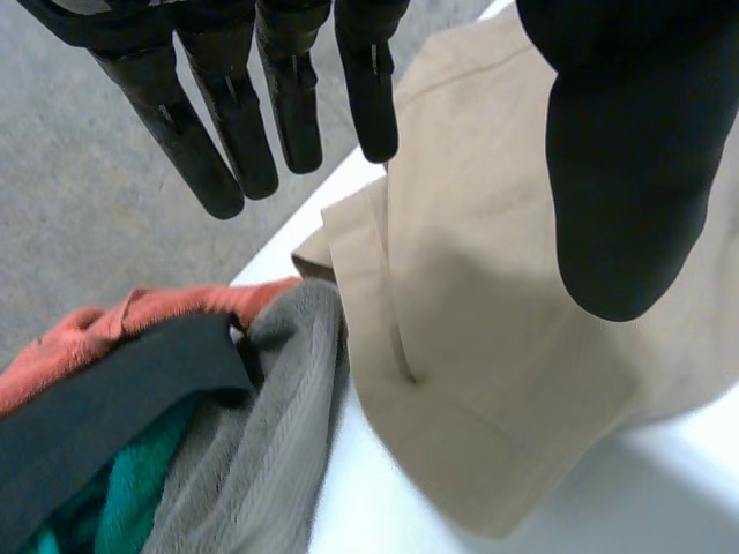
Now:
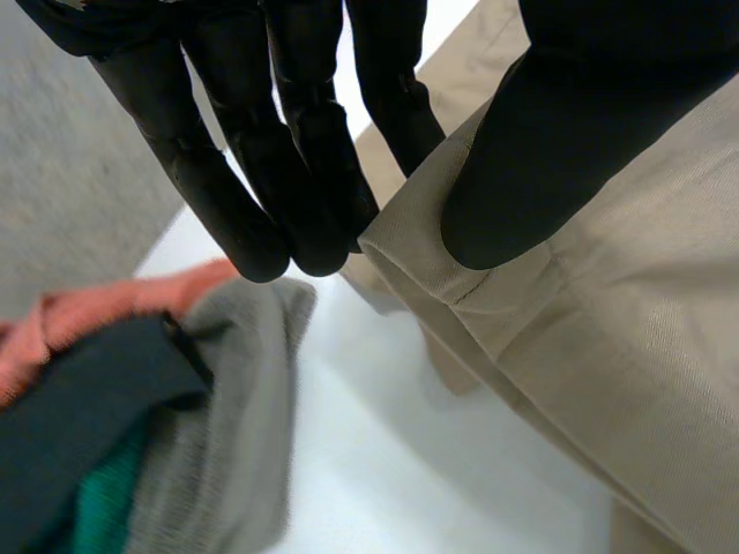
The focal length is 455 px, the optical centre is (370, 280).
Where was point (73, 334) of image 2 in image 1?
[146, 320]
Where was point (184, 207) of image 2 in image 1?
[277, 231]
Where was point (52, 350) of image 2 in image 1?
[125, 331]
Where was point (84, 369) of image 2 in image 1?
[145, 351]
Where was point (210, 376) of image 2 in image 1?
[261, 381]
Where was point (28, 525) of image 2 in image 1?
[62, 489]
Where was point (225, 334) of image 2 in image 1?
[285, 343]
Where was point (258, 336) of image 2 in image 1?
[312, 345]
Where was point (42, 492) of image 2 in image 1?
[80, 458]
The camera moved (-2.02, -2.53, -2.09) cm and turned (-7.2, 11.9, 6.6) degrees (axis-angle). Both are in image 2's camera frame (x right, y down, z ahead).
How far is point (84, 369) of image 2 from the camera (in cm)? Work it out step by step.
Same point in image 1: (145, 351)
Lens distortion: small
Without the rotation = (145, 351) rotated by (7.2, -11.9, -6.6) degrees = (25, 333)
Disparity in x = 25 - 84 = -59 px
Pixels from centre = 25 - 370 = -345 px
Depth = (focal length * move right - pixels from centre * move ahead) / disparity = (455 * (-2.02) - (-345) * (-2.09)) / (-59) = (-919.1 - 721.05) / (-59) = -1640.15 / (-59) = 27.8 cm
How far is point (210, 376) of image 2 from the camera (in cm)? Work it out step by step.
Same point in image 1: (261, 381)
Lens distortion: small
Without the rotation = (261, 381) rotated by (7.2, -11.9, -6.6) degrees = (168, 345)
Disparity in x = 168 - 210 = -42 px
Pixels from centre = 168 - 370 = -202 px
Depth = (focal length * move right - pixels from centre * move ahead) / disparity = (455 * (-2.02) - (-202) * (-2.09)) / (-42) = (-919.1 - 422.18) / (-42) = -1341.28 / (-42) = 31.9 cm
